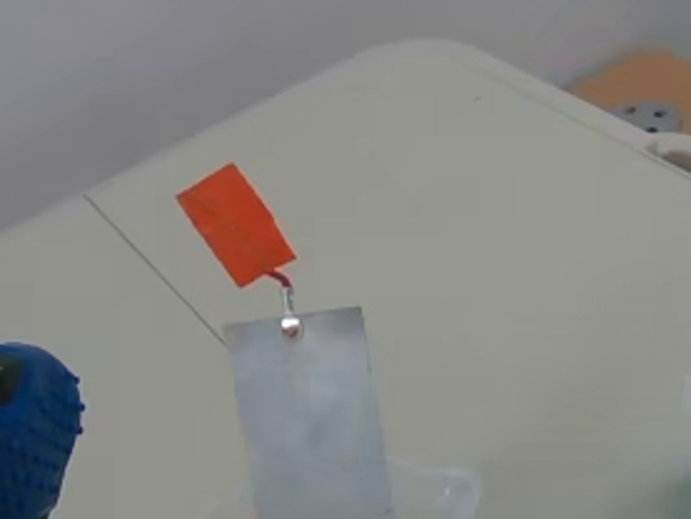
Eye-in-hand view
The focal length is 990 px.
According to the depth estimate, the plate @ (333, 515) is 31 cm from the camera.
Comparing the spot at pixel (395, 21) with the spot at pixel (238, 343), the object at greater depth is the spot at pixel (395, 21).
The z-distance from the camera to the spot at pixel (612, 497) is 39 cm.
